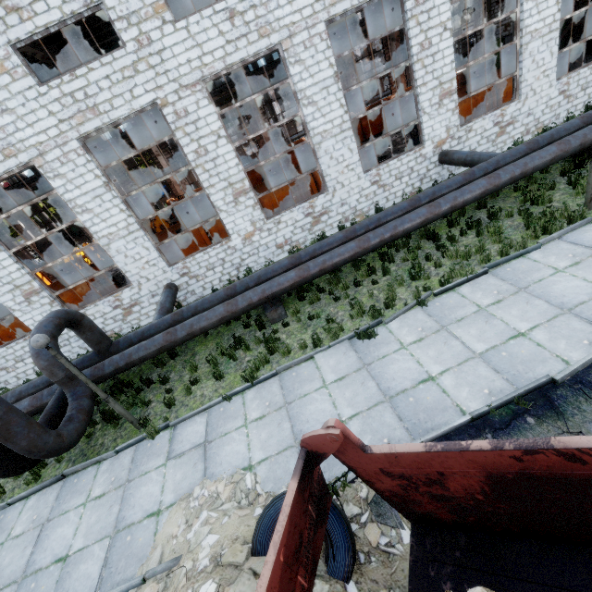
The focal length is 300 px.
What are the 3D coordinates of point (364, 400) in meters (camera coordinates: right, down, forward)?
(1.41, 2.13, 6.07)

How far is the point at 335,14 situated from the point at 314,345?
10775mm

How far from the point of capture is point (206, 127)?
33.9 feet

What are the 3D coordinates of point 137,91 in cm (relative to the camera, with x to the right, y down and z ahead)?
(-507, -655, 946)

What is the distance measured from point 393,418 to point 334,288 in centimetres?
497

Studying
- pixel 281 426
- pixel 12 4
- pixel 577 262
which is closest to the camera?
pixel 281 426

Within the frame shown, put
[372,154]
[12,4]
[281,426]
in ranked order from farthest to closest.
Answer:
1. [372,154]
2. [12,4]
3. [281,426]

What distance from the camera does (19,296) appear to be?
11438mm

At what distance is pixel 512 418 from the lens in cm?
479

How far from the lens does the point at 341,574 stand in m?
3.68

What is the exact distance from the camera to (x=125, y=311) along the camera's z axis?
12.7 m

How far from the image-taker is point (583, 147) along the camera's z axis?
358 inches

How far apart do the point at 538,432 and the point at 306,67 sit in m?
11.9

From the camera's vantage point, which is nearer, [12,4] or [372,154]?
[12,4]

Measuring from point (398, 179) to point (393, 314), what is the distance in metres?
7.73

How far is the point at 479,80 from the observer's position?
1517 cm

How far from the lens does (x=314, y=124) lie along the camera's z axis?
11.1 m

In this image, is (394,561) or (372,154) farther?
(372,154)

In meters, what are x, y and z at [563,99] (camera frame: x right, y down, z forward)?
(11.68, -8.58, 12.91)

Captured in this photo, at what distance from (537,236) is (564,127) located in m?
5.23

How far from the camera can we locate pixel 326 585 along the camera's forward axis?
142 inches

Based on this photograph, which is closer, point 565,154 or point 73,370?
point 73,370

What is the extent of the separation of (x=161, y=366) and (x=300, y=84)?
35.5 feet
